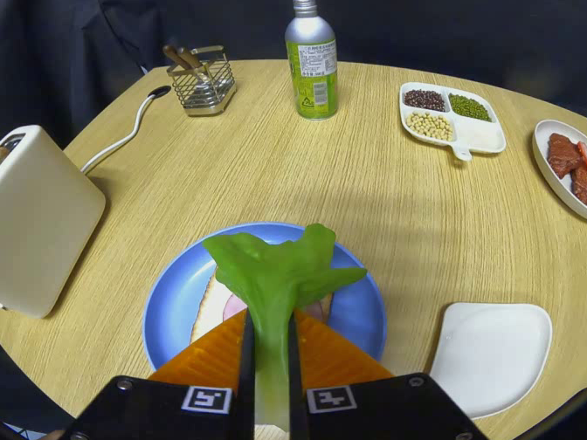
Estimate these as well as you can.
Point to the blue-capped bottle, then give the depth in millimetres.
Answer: Not in frame.
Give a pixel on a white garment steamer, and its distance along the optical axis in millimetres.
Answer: No white garment steamer in view.
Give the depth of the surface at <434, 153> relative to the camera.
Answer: 323 millimeters.
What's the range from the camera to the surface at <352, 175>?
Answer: 321 millimeters.
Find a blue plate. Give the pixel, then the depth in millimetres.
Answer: <174, 299>, 244 millimeters
